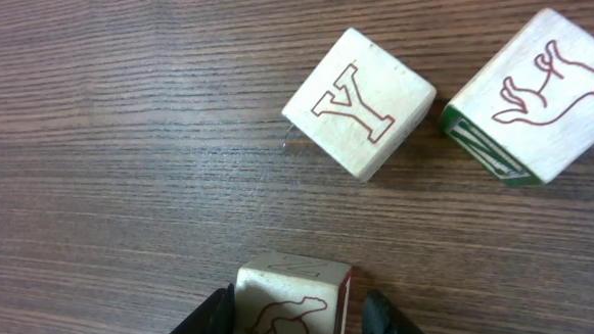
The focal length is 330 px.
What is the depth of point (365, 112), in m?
0.09
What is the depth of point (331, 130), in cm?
9.0
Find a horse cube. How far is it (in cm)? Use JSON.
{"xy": [291, 286], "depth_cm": 9.0}
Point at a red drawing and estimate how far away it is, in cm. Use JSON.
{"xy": [575, 82], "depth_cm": 7.4}
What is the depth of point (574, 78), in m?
0.07
